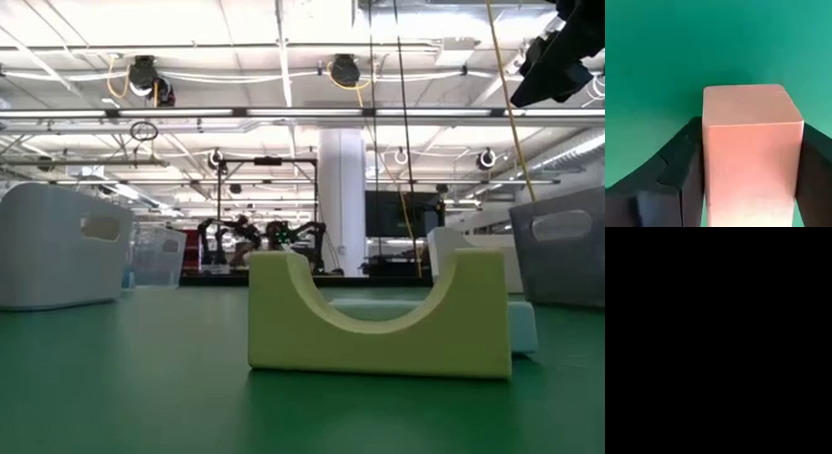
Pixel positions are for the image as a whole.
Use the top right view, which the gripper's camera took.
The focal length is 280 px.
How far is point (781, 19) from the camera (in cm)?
11.6
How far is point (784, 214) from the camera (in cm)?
9.2
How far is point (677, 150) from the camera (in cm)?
7.5
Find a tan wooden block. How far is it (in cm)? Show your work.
Position in the image: (750, 144)
Edge pixels: (704, 159), (798, 159)
Size in pixels = 798 - 704 = 94 px
Actual size: about 2.8 cm
Distance from the camera = focal length * actual size / size in pixels = 280 * 2.8 / 94 = 8.3 cm
